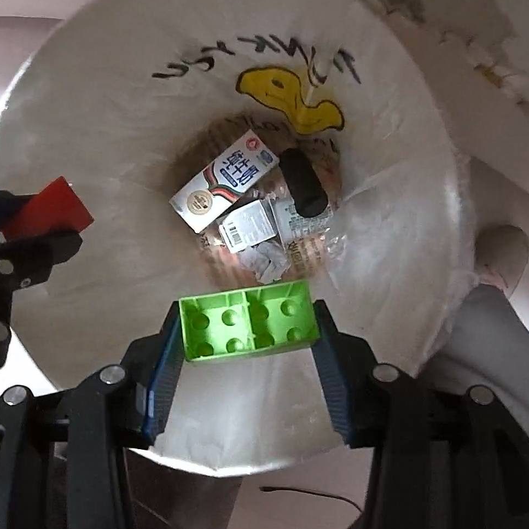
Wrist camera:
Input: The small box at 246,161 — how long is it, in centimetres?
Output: I'd say 11.5 cm.
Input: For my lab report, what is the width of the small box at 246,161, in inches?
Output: That'd be about 1.9 in.
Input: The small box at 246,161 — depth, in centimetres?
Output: Roughly 34.9 cm.
